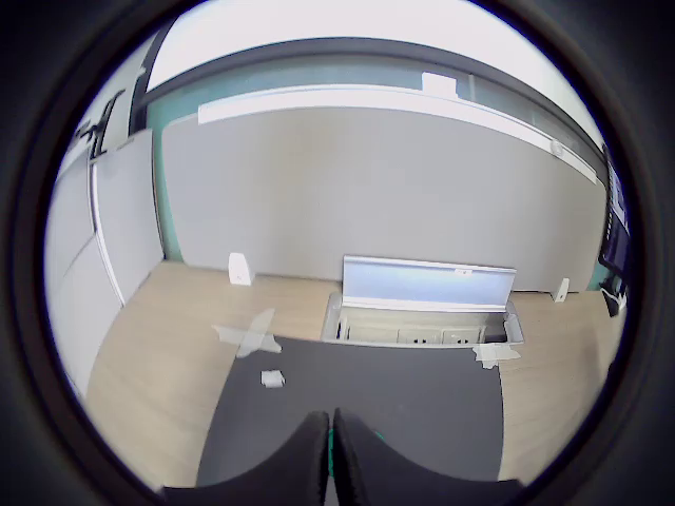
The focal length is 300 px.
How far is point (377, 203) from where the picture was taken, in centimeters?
It's roughly 42.6 cm from the lens.
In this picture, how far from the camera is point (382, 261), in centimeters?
About 46.6 cm from the camera.
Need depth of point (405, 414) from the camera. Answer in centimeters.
That's 31.3 cm.
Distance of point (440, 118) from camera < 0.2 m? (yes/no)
no
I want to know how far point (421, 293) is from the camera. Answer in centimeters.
I'd say 48.2 cm.
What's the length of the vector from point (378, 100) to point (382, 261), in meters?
It comes to 0.251 m.
